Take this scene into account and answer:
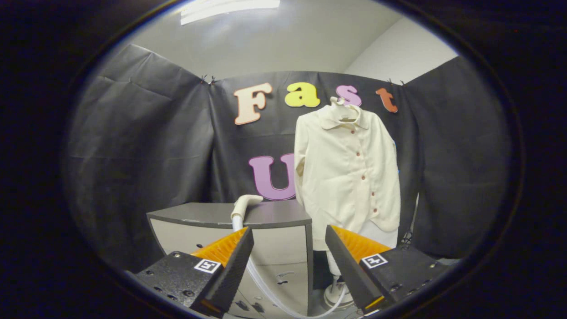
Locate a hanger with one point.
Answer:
(341, 107)

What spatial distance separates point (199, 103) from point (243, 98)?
0.304 meters

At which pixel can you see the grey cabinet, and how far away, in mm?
(268, 215), 397 mm

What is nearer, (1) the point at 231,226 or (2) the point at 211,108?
(1) the point at 231,226

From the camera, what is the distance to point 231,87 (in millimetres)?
909

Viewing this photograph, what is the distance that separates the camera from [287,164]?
87.0 centimetres

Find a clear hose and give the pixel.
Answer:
(268, 292)

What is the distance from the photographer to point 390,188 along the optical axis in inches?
17.64

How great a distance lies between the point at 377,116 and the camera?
537 mm

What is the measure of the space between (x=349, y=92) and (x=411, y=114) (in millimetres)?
612

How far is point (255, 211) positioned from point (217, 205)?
0.792ft

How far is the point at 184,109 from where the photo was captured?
2.302ft

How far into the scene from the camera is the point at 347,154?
48.8cm

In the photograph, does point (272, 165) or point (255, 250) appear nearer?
point (255, 250)

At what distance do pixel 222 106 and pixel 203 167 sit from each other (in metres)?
0.482

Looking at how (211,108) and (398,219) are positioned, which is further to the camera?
(211,108)

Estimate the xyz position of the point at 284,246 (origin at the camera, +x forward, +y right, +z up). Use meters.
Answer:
(0.319, -0.001, -0.254)

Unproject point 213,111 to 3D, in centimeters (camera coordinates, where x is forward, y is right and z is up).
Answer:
(85.4, -46.1, 36.5)

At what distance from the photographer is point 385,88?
0.927 meters

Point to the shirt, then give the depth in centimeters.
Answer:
(348,174), 47.1 centimeters

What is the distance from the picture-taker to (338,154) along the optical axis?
489 millimetres
